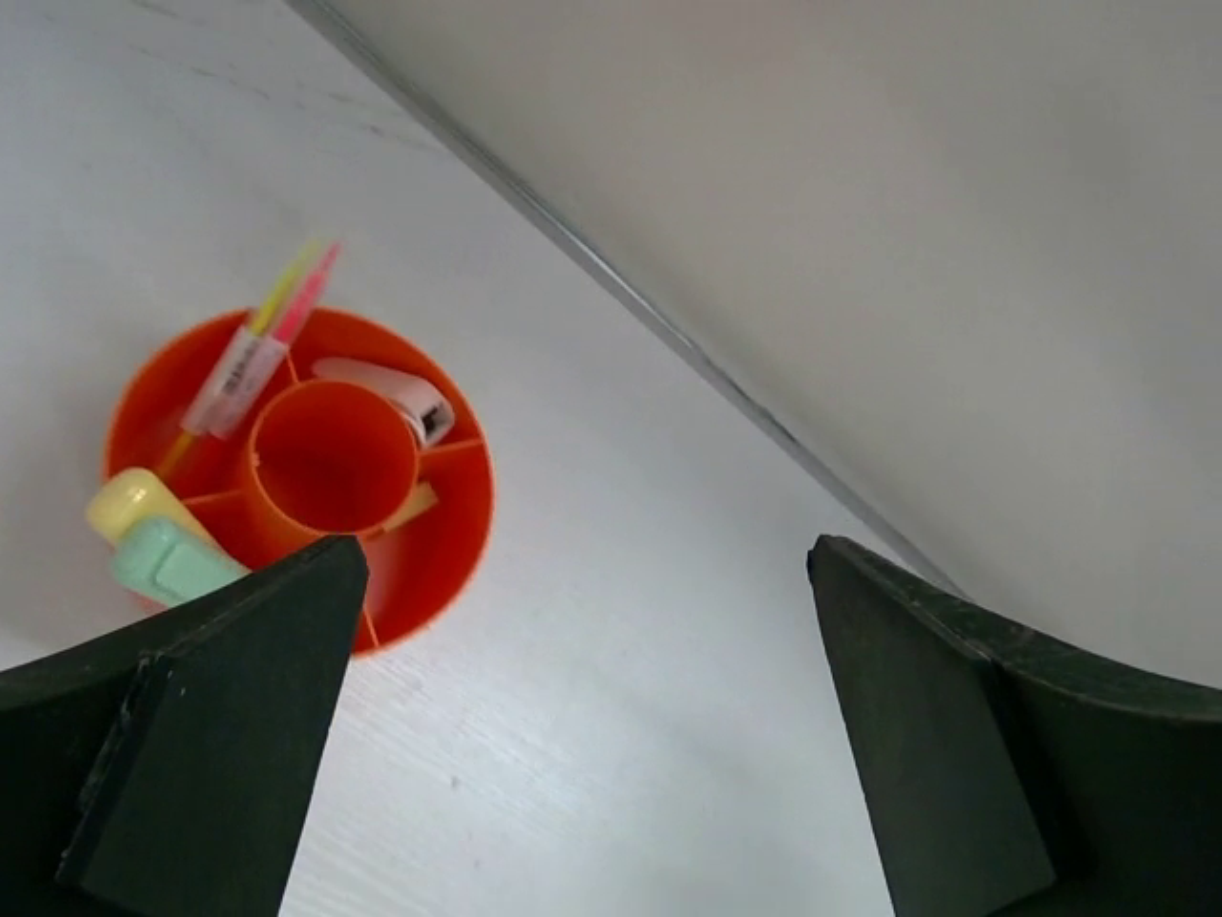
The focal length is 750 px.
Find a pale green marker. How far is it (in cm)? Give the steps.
Pixel: (159, 562)
Edges: (155, 601), (196, 536)
Apparent size = √((196 - 155)² + (601 - 536)²) = 77 px
Actual size ≈ 2.4 cm
Distance from the camera = focal length · actual size / apparent size = 750 · 2.4 / 77 = 23.4 cm
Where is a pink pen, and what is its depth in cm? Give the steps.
Pixel: (273, 344)
Edges: (216, 436), (339, 245)
Apparent size = √((339 - 216)² + (436 - 245)²) = 227 px
Actual size ≈ 9.2 cm
Distance from the camera = focal length · actual size / apparent size = 750 · 9.2 / 227 = 30.4 cm
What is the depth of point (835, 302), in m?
0.514
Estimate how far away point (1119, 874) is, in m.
0.064
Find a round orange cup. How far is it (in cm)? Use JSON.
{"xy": [329, 463], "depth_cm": 34.7}
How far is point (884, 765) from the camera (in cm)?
11.2
